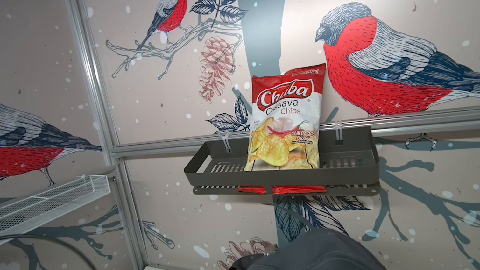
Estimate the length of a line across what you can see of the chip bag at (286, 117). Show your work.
Physical size ≈ 15.9 cm
Edge pixels: (251, 115), (319, 119)
Apparent size = √((319 - 251)² + (119 - 115)²) = 68 px
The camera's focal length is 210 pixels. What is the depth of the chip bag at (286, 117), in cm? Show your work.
Depth = focal length · physical size / apparent size = 210 · 15.9 / 68 = 49.1 cm
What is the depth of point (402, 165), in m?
0.500
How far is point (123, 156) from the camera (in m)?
0.728
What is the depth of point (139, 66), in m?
0.678
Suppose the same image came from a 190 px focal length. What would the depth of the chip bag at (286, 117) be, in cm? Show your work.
Depth = focal length · physical size / apparent size = 190 · 15.9 / 68 = 44.4 cm
